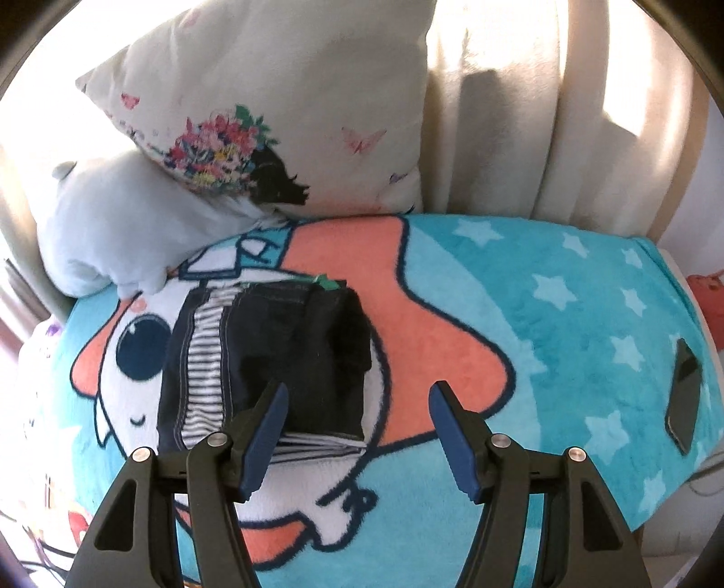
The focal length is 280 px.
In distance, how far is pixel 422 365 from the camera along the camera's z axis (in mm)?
220

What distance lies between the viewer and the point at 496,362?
215mm

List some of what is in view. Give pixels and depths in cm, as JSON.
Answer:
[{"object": "turquoise star-print fleece blanket", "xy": [565, 290], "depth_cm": 25.0}]

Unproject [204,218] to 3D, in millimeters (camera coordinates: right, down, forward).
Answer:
(-190, -114, 292)

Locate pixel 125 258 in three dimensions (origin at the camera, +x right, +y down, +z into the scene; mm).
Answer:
(-300, -67, 259)

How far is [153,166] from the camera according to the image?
23.6cm

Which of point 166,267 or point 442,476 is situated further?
point 166,267

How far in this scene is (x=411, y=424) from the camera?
7.54 inches

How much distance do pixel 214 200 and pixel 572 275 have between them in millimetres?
449

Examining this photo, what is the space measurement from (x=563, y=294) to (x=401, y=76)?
27.1 cm

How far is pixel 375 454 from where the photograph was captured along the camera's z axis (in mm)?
179

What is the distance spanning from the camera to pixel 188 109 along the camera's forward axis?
0.506ft

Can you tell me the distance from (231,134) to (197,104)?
0.044 meters

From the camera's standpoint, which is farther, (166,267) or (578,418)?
(166,267)

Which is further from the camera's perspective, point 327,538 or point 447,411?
point 327,538

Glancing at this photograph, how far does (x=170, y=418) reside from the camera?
0.532 feet

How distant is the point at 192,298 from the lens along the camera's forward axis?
224 mm

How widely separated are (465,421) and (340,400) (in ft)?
0.344
